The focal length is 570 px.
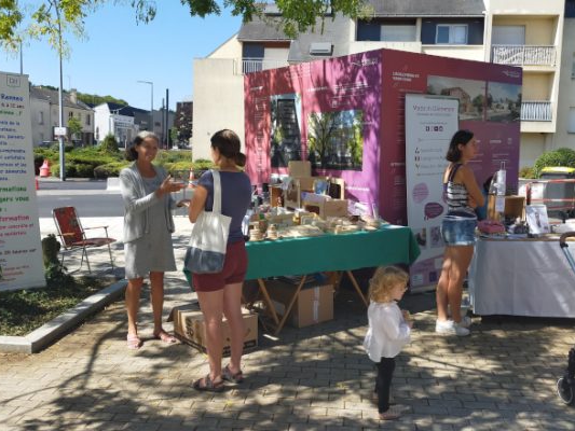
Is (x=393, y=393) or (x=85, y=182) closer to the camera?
(x=393, y=393)

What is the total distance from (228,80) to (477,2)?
13003mm

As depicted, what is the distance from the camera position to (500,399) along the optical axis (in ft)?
13.2

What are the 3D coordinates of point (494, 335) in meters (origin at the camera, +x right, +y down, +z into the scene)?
(1.95, 1.13, 5.39)

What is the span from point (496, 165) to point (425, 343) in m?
3.50

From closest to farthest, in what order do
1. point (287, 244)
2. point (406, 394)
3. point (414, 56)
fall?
point (406, 394), point (287, 244), point (414, 56)

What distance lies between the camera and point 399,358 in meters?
4.79

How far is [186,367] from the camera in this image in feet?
15.0

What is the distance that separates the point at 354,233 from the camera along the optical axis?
5.58 meters

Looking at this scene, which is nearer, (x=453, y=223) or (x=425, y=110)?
(x=453, y=223)

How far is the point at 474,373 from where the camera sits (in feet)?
14.7

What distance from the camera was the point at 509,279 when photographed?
220 inches

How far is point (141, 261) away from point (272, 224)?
1.30 metres

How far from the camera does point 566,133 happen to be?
2815cm

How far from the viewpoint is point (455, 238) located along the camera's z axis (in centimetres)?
517

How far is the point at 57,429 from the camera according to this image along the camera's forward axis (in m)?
3.57

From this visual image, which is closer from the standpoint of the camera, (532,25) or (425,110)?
(425,110)

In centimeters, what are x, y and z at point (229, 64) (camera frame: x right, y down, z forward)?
(-302, -786, 2981)

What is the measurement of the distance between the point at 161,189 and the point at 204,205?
848 millimetres

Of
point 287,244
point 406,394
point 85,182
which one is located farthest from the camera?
point 85,182

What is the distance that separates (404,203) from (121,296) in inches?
138

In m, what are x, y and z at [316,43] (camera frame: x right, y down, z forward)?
(1.46, -8.58, 28.63)

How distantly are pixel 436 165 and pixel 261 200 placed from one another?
7.59 ft
